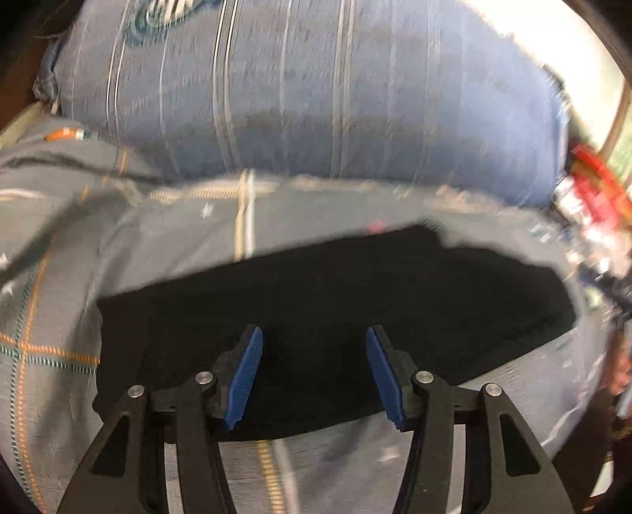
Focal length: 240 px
Find the big blue plaid pillow. Give the pixel, then the depth in centimetres. (316, 98), 26.5 centimeters
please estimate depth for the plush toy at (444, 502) not found
